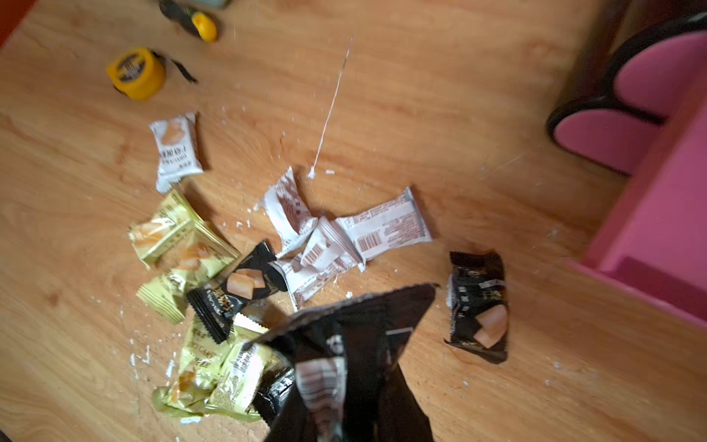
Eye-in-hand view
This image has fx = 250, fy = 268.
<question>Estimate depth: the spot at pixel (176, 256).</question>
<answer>about 264 mm</answer>
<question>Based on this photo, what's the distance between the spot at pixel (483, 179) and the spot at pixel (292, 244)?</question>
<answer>about 192 mm</answer>
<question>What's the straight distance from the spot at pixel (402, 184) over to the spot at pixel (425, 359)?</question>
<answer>about 149 mm</answer>
